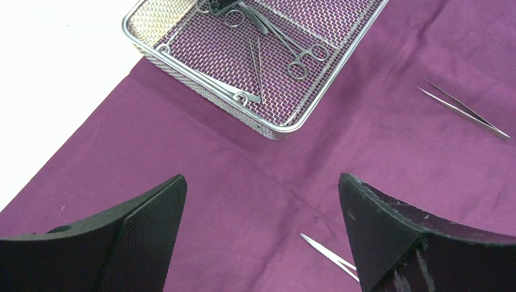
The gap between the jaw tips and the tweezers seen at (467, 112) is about fourteen inches.
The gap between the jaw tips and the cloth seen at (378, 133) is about ten inches.
